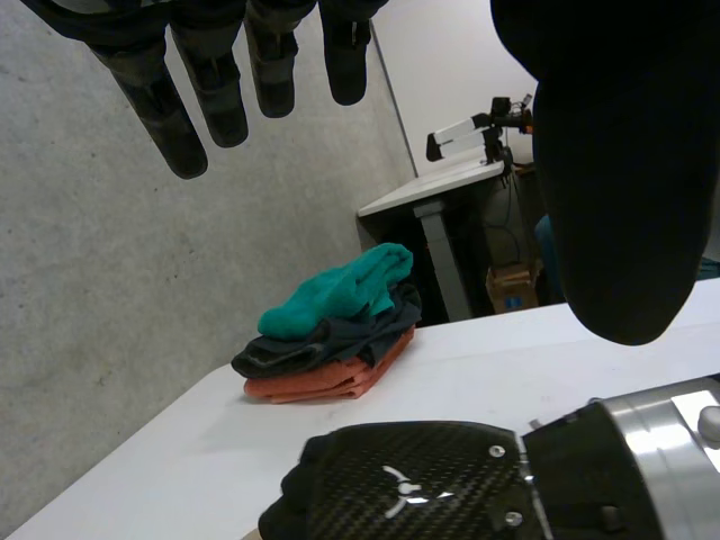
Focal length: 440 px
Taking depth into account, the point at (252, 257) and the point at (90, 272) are 43.7 centimeters apart.
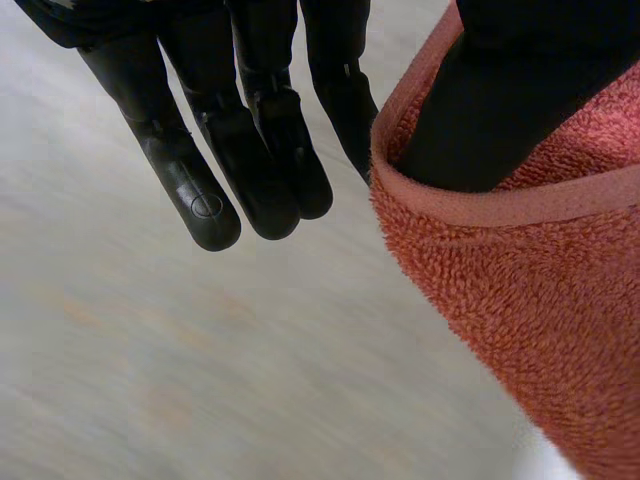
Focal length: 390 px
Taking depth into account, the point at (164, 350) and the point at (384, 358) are 27.3 centimeters apart.
